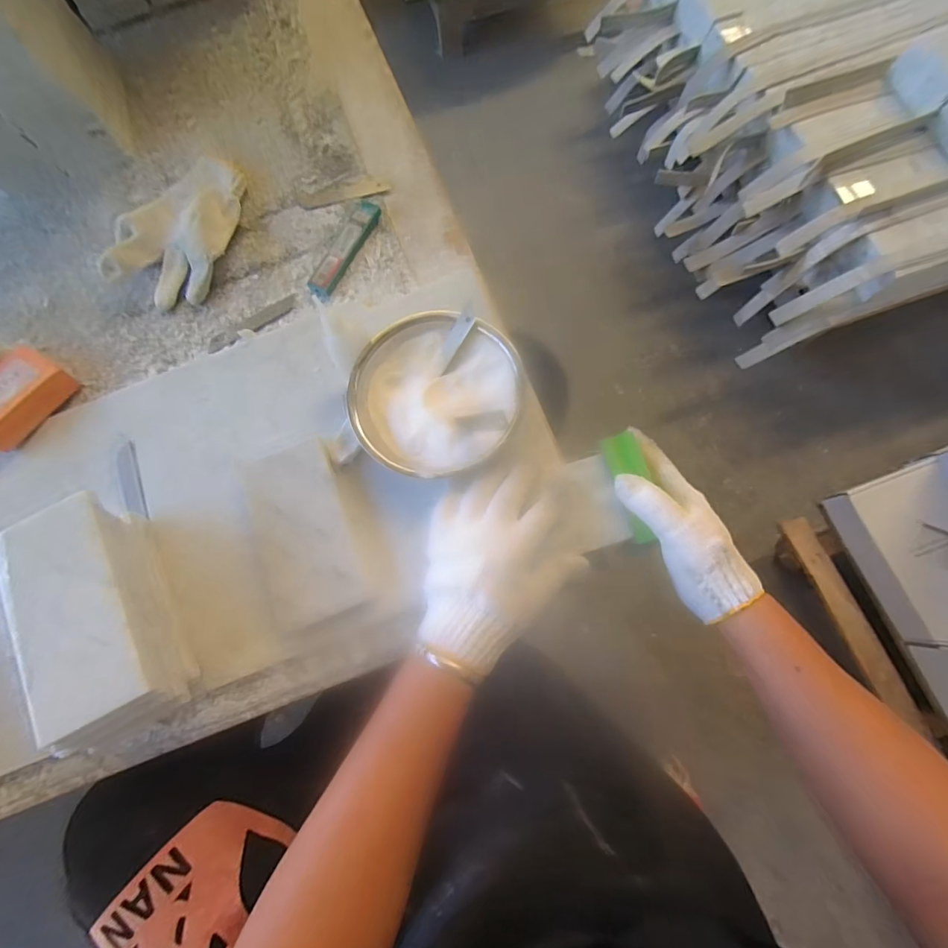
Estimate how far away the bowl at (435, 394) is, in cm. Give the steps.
Edge pixels: (345, 394), (524, 394)
Physical size: about 15.9 cm
Size in pixels = 524 - 345 = 179 px
Focal length: about 460 px
Depth = focal length * physical size / size in pixels = 460 * 15.9 / 179 = 40.9 cm
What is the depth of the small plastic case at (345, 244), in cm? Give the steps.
Edge pixels: (373, 202), (313, 296)
Physical size: about 11.7 cm
Size in pixels = sqrt((373 - 313)^2 + (296 - 202)^2) = 112 px
Depth = focal length * physical size / size in pixels = 460 * 11.7 / 112 = 48.1 cm
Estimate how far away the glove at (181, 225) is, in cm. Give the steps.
Edge pixels: (223, 159), (157, 309)
Physical size: about 17.3 cm
Size in pixels = sqrt((223 - 157)^2 + (309 - 159)^2) = 164 px
Depth = focal length * physical size / size in pixels = 460 * 17.3 / 164 = 48.5 cm
